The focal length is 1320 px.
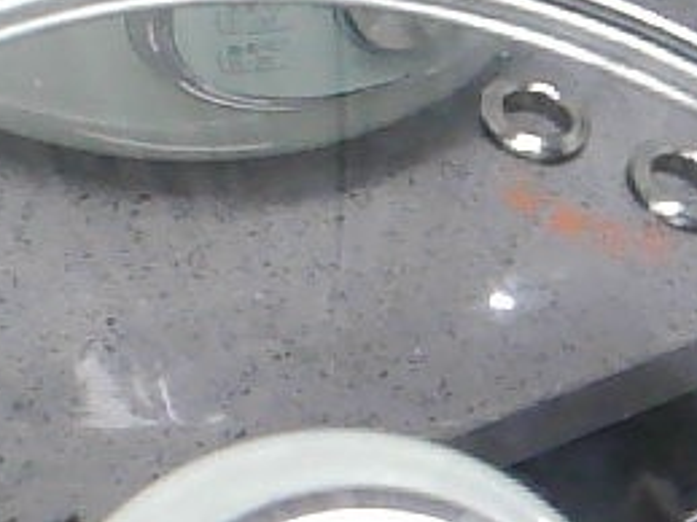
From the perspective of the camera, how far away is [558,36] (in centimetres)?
21.0

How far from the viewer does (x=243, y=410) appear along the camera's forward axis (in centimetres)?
33.1

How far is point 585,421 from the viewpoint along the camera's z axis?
343mm

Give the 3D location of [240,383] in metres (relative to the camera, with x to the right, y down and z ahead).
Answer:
(-0.027, 0.031, 0.335)

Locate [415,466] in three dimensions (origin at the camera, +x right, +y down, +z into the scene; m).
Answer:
(0.006, 0.019, 0.121)

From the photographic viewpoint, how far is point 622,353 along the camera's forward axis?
355 millimetres

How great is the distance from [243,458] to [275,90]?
8.03 inches

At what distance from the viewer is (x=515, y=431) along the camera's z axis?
1.106ft

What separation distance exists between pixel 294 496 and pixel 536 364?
0.241 metres

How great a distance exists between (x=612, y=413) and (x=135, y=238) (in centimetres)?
13.6

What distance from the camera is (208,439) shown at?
0.324 meters

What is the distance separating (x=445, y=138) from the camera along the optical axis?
0.391 m

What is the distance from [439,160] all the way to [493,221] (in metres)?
0.026

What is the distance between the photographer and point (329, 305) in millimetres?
353

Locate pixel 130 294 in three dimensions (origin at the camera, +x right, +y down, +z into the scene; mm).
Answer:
(-57, 9, 347)

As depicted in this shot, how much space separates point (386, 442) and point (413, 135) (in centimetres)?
27.0

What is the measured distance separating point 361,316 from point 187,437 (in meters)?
0.059

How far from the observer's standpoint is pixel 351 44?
31.3 centimetres
